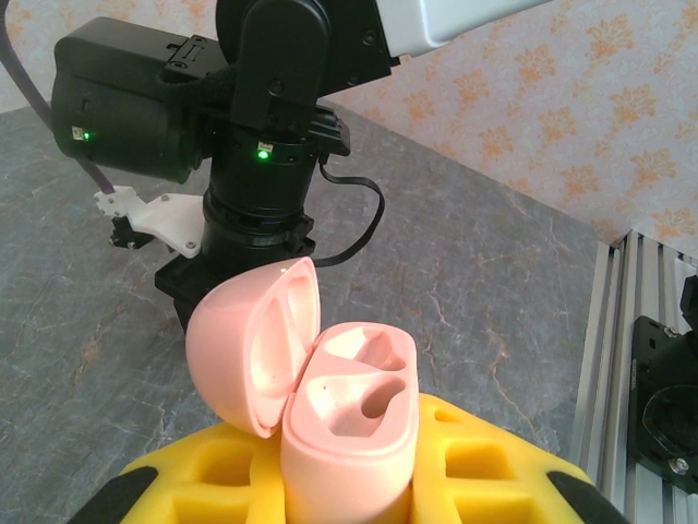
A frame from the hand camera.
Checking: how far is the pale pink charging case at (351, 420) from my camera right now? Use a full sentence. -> Relative to the camera, the pale pink charging case at (351, 420) sits at a depth of 7.1 cm.
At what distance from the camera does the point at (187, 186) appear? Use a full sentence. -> Measured from the camera, the point at (187, 186) is 48.7 cm away.
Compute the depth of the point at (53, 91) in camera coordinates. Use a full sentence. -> The camera is separated from the point at (53, 91) by 19.4 cm.
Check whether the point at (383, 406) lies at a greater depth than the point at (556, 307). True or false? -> false
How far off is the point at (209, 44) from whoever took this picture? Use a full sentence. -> From the lens, the point at (209, 44) is about 21.3 cm away.
